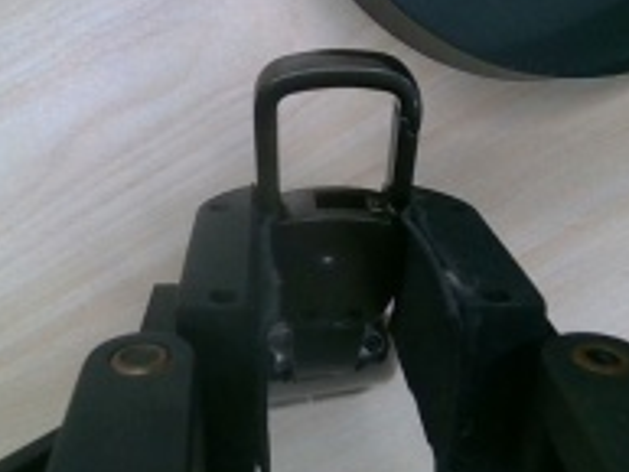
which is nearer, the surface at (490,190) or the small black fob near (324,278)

The small black fob near (324,278).

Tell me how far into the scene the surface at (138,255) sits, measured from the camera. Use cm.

Around 20.9 cm.

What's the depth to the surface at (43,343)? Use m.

Around 0.210 m.

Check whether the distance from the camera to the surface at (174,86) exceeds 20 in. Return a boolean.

False

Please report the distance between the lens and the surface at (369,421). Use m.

Around 0.228 m.

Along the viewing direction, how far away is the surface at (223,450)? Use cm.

Around 8.0 cm.

